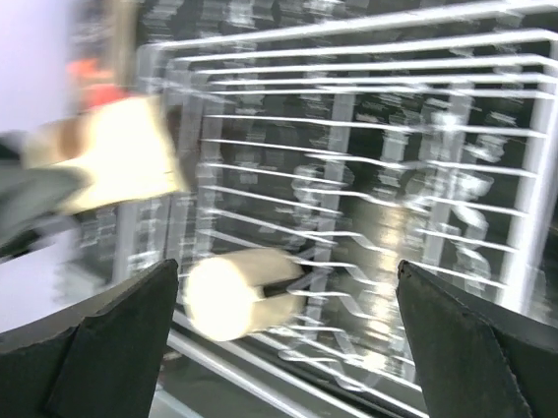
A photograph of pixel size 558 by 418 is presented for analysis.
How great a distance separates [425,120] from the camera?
0.361 m

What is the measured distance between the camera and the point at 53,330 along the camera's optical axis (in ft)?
0.269

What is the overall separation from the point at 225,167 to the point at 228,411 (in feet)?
1.071

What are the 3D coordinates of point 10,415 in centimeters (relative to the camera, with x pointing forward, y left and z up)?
(6.3, 4.4, -3.4)

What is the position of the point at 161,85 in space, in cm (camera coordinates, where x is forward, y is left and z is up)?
(61.2, 18.3, 19.4)

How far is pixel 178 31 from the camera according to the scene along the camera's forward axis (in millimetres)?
589

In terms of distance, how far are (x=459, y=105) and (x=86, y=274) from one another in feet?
2.323

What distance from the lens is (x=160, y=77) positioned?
615 mm

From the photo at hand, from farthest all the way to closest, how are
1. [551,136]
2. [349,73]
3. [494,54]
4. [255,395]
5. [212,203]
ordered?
[212,203] > [255,395] > [349,73] > [494,54] > [551,136]

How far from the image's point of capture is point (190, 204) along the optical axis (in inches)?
22.22

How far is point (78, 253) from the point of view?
2.566ft

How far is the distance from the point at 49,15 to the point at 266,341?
2.301 ft

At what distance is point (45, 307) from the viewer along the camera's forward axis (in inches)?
31.20

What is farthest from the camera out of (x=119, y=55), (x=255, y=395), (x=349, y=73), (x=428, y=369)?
(x=119, y=55)

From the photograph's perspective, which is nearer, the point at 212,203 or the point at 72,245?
the point at 212,203

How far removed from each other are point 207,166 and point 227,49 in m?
0.160

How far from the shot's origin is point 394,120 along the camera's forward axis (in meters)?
0.380

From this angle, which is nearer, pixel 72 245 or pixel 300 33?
pixel 300 33

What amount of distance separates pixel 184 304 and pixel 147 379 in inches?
18.28

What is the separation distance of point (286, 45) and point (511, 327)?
0.444 meters

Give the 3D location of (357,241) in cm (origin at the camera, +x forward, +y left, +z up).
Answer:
(40.1, -8.2, -3.4)

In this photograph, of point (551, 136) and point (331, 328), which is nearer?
point (551, 136)

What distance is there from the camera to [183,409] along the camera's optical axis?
0.564 meters
